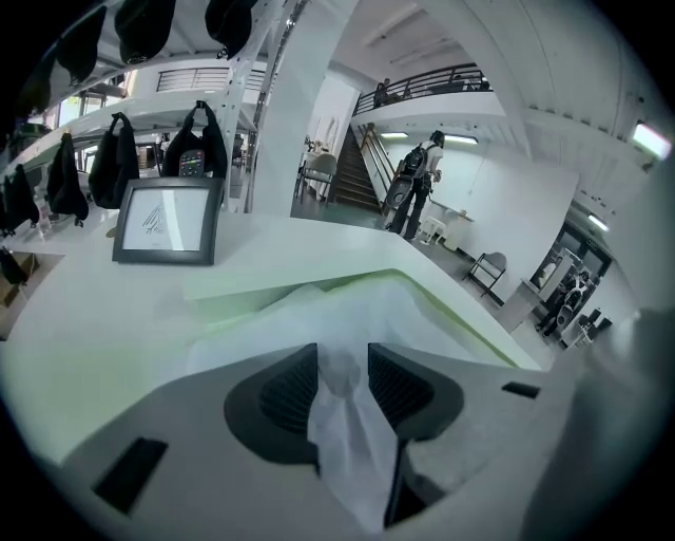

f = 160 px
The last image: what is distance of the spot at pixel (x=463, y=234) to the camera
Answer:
Around 2.66 m.
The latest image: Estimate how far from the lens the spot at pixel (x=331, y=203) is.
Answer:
About 2.77 m.
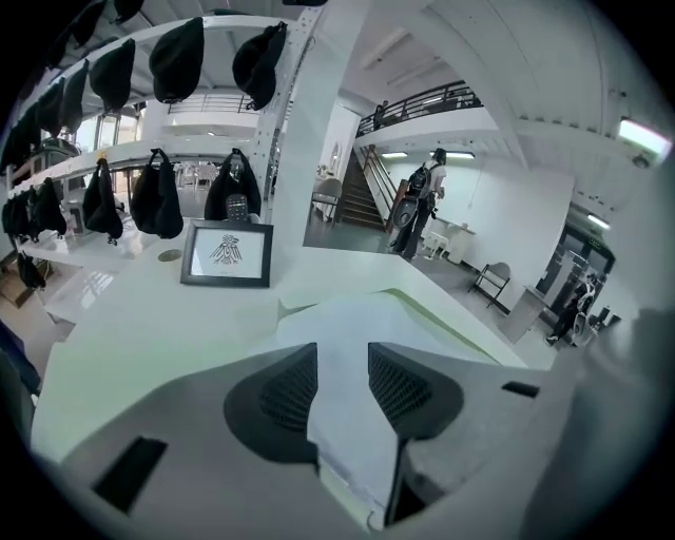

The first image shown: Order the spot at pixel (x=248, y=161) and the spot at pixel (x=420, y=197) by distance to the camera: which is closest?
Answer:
I'd say the spot at pixel (x=248, y=161).
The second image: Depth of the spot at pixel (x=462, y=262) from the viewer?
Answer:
It's roughly 2.95 m from the lens.
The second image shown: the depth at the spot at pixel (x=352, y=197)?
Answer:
Approximately 3.47 m.
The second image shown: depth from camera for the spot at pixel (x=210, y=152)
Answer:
The depth is 0.29 m.
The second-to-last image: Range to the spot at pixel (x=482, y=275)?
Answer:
Roughly 2.51 m from the viewpoint.
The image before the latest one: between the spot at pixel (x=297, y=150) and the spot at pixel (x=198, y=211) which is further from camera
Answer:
It's the spot at pixel (x=297, y=150).
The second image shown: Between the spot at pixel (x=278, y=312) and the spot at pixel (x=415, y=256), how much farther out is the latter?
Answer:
2.21 m more distance.
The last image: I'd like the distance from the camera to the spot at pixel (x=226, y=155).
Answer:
Looks like 0.32 m.
